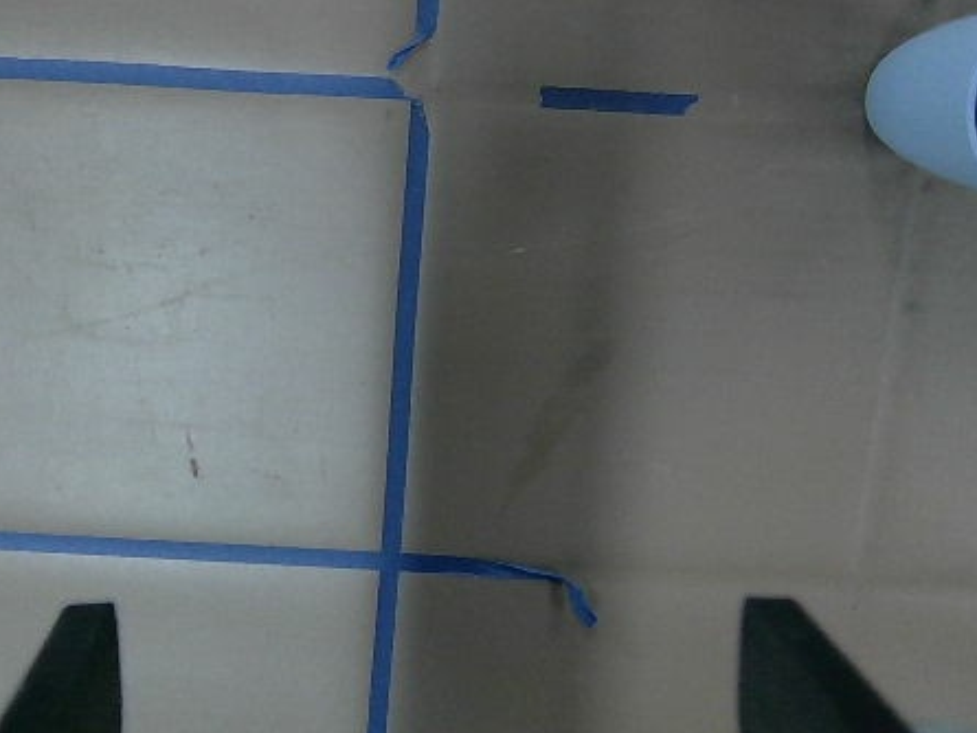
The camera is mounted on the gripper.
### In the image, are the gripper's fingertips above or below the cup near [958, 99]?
below

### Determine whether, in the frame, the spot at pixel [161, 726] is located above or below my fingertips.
below

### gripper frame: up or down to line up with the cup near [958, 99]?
up

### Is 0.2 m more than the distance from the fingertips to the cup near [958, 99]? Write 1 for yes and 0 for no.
0

